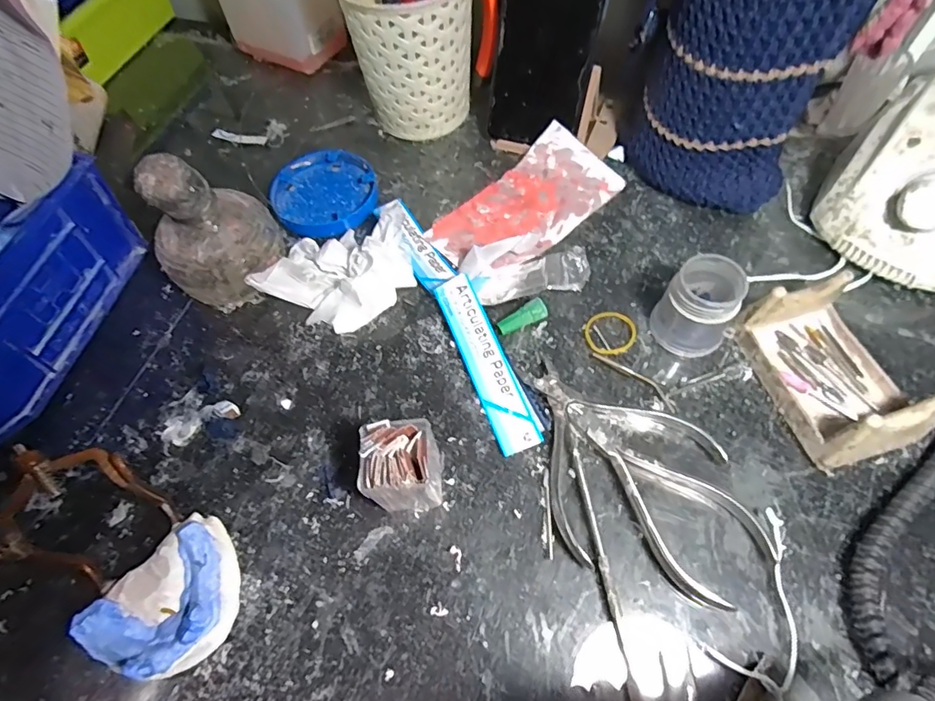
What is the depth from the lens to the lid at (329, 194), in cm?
39.2
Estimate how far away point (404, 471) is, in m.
0.24
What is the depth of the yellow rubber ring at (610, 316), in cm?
32.4
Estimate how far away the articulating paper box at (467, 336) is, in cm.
30.7
